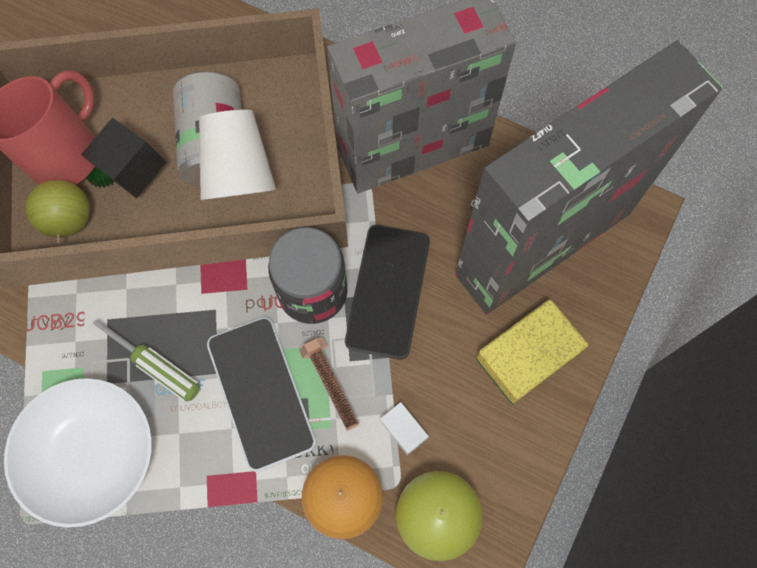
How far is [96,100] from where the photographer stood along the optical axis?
38.29 inches

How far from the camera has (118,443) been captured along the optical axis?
84.7 centimetres

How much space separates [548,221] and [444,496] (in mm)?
271

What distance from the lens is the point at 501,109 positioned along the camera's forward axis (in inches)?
66.66

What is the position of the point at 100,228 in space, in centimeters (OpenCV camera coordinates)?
(-31.0, -6.1, 92.2)

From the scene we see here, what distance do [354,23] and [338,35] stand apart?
0.148 feet

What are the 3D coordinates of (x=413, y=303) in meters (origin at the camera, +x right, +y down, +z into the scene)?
(0.038, 0.021, 0.889)

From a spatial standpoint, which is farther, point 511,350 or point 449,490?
point 511,350

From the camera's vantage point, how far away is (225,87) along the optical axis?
90.5 cm

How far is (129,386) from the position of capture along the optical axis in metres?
0.870

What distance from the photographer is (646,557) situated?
100.2 centimetres

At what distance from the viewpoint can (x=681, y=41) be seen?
1743mm

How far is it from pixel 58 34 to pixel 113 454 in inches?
20.38

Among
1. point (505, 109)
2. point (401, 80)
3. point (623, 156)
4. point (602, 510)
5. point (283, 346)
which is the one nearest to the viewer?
point (623, 156)

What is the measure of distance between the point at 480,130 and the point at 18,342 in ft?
1.803

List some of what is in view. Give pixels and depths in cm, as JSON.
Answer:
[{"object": "phone", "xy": [261, 394], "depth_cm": 85.9}]

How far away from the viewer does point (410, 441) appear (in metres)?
0.833

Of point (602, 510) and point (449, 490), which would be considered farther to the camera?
point (602, 510)
